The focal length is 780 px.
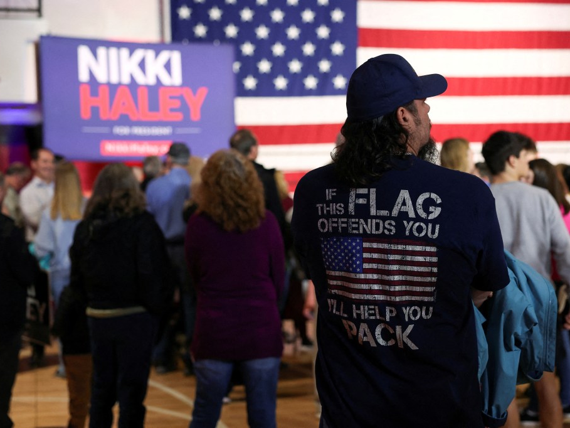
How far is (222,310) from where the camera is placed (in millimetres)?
3587

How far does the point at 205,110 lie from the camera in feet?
27.6

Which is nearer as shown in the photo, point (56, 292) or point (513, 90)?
point (56, 292)

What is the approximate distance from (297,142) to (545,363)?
740 centimetres

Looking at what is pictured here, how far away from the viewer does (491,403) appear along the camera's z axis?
2262mm

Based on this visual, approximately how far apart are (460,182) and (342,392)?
602 millimetres

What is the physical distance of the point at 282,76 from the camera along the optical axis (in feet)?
31.6

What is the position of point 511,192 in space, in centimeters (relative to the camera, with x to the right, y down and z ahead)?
(114, -11, 391)

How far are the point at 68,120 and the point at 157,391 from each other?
3.12 m

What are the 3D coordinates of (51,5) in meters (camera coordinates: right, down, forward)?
(-2.81, -2.52, 9.43)

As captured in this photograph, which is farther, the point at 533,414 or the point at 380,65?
the point at 533,414

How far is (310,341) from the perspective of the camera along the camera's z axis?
24.7 feet

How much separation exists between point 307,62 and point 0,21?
11.9 feet

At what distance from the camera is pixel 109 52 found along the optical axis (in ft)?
26.2

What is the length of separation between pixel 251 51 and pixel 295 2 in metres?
0.84

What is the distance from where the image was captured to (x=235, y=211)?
360 cm

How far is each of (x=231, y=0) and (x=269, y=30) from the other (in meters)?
0.58

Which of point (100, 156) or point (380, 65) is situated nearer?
point (380, 65)

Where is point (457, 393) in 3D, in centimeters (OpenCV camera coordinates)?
(42, 44, 189)

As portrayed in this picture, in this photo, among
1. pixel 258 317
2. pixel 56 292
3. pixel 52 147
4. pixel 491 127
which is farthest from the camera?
pixel 491 127

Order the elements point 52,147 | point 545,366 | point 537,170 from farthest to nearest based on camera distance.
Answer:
point 52,147 > point 537,170 > point 545,366

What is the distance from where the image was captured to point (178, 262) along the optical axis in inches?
252

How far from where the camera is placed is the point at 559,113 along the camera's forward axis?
33.5ft
